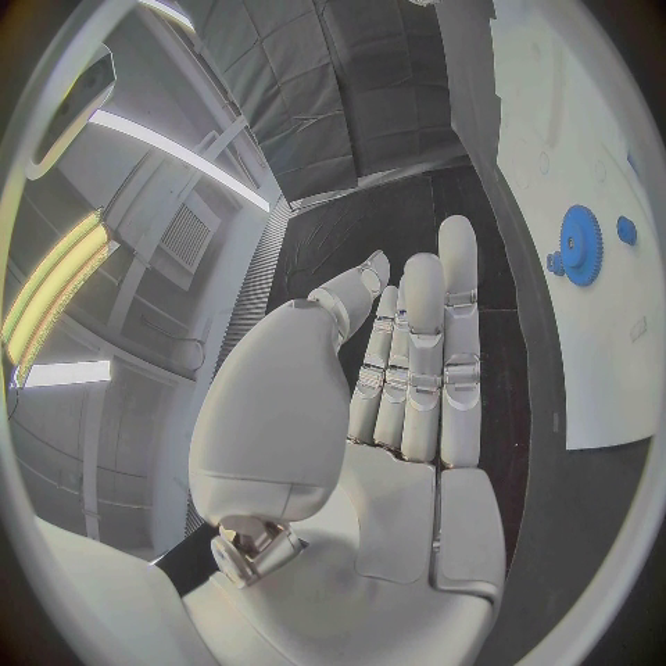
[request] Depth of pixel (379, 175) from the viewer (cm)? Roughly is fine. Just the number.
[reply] 111
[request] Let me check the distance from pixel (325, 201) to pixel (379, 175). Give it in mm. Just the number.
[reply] 428
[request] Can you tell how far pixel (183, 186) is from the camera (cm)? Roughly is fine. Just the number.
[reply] 100
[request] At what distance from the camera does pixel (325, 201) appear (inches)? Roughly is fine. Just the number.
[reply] 51
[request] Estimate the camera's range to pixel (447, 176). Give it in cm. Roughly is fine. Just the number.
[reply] 86
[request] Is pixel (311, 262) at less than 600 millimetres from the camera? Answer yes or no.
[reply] No.
